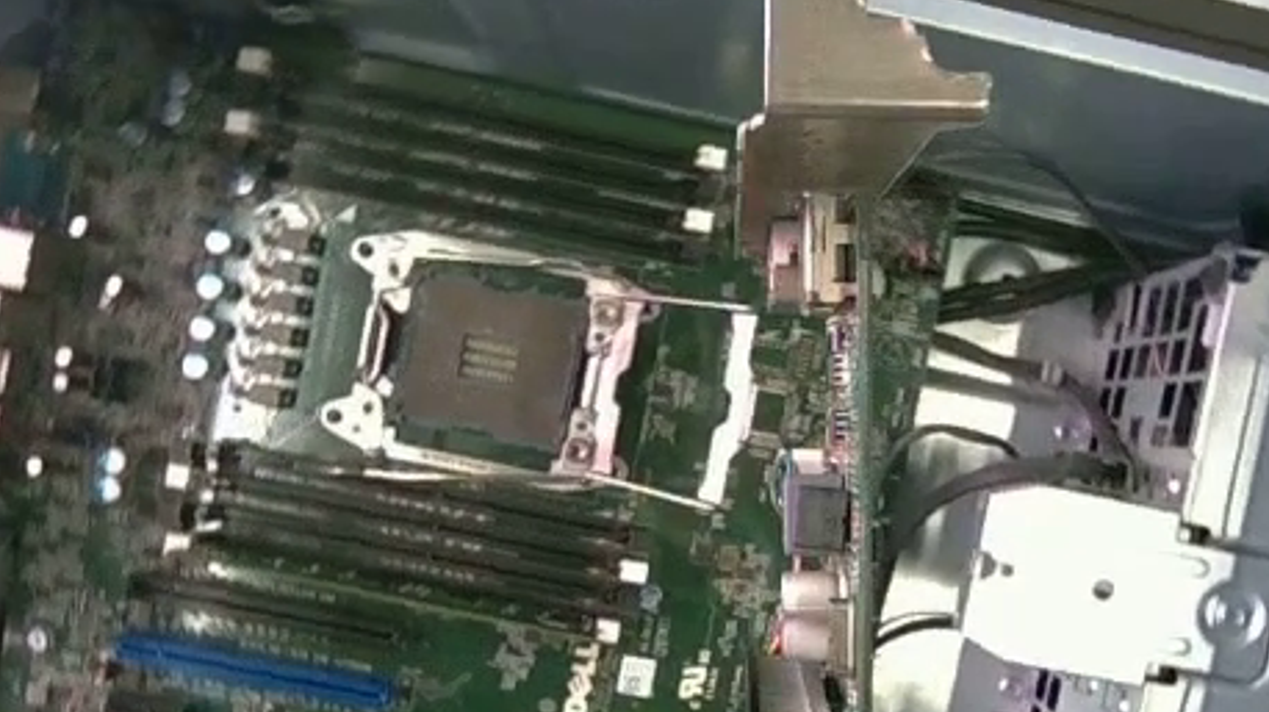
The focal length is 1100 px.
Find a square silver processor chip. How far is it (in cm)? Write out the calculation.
Position in the image: (486, 356)
Opposite edges: (402, 342), (578, 378)
Size in the image = sqrt((578 - 402)^2 + (378 - 342)^2) = 180 px
Physical size: about 5.9 cm
Depth = focal length * physical size / size in the image = 1100 * 5.9 / 180 = 36.1 cm
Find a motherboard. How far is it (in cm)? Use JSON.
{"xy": [422, 486], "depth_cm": 36.1}
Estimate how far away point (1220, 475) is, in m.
0.294
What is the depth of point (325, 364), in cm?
36.0
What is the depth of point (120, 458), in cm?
35.1
